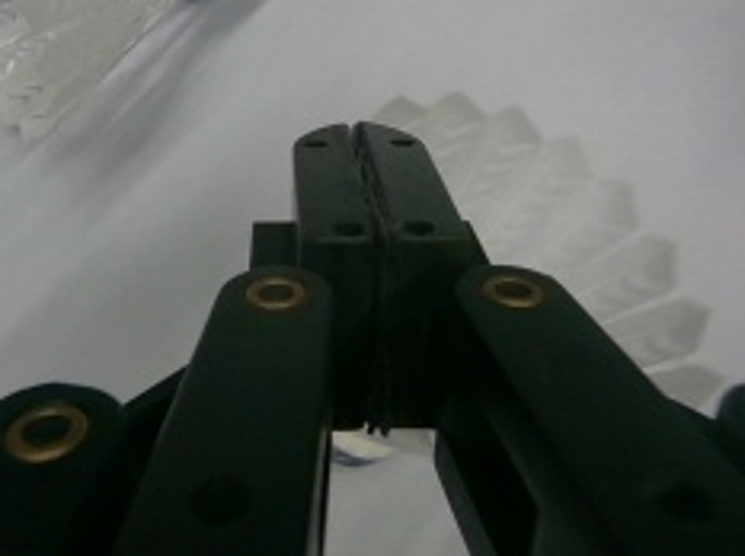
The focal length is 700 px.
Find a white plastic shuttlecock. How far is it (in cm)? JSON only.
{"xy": [551, 215], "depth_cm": 18.9}
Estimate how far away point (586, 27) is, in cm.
20.7
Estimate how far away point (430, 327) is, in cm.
8.8
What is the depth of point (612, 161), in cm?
19.6
